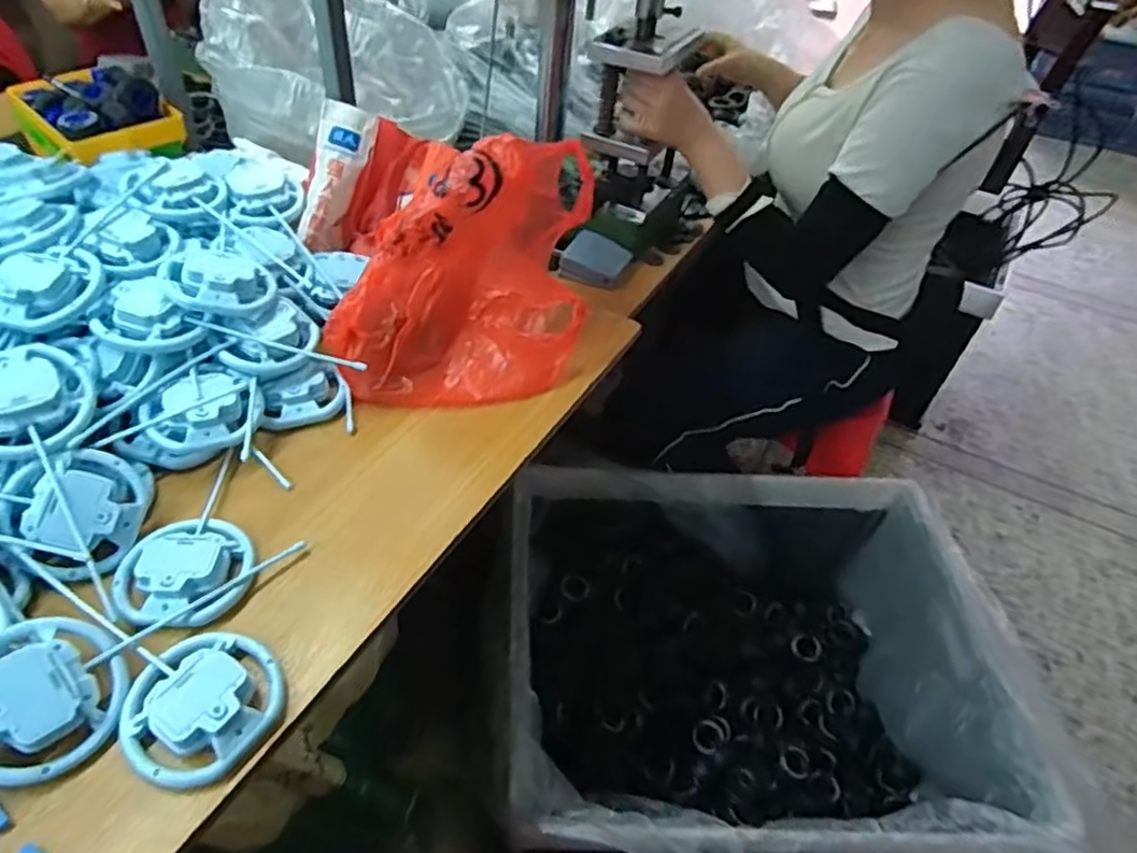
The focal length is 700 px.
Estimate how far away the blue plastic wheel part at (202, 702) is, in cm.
47.7
